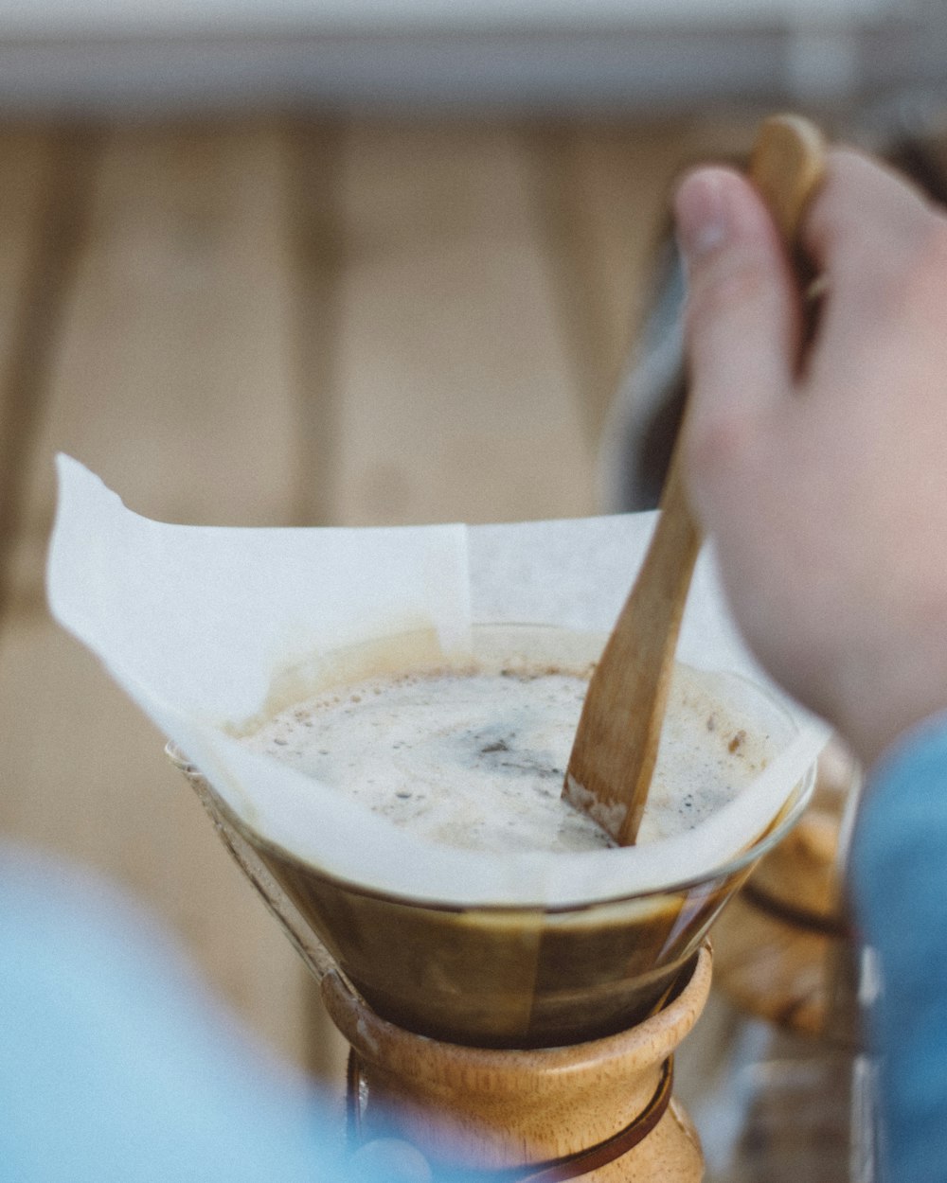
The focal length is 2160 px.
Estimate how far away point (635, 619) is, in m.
0.448
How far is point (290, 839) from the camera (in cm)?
42.0
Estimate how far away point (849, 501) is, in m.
0.402
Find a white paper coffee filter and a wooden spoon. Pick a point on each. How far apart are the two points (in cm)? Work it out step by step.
White paper coffee filter: pixel (373, 592), depth ~ 50.0 cm
Wooden spoon: pixel (669, 558), depth ~ 44.3 cm
Offset in the image plane ~ 6.4 cm
Depth offset = 50.0 - 44.3 = 5.7 cm
Total distance = sqrt(offset in the image plane**2 + depth offset**2) = sqrt(6.4**2 + 5.7**2) = 8.6 cm
